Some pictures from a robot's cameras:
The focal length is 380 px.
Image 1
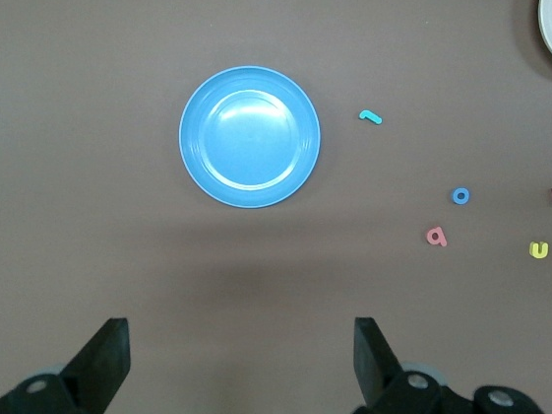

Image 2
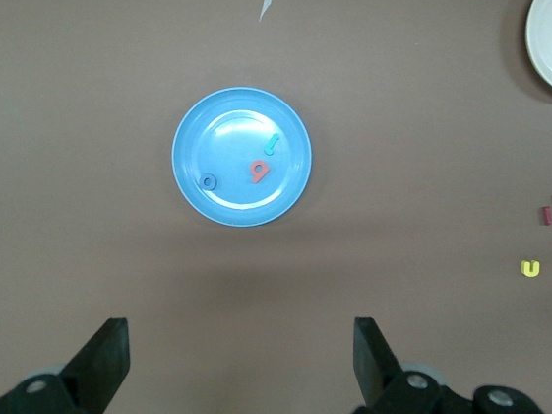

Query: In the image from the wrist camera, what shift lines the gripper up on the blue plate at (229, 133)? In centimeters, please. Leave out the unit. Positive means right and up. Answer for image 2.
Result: -4.4, 9.7
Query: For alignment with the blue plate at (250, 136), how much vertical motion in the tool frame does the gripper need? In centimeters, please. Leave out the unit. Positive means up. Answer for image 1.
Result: 9.3
